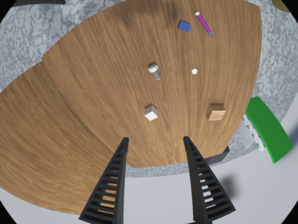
What is the true 3D distance from the block located at (184,26) to the cube located at (151,113)? A rough figure will do.
31 centimetres

What is the true 3D distance from the coin located at (194,70) to the marker located at (203,23)? A rough figure will do.
16 centimetres

What is the true 3D distance from the bolt located at (154,70) to the point at (106,54)? A rough figure will do.
16 centimetres

What is the true 3D distance from the point at (178,143) to the point at (74,93)? A rough figure will do.
61 centimetres

What is the true 3D distance from the point at (123,125) to the point at (191,77)? A rough figure will do.
36 centimetres

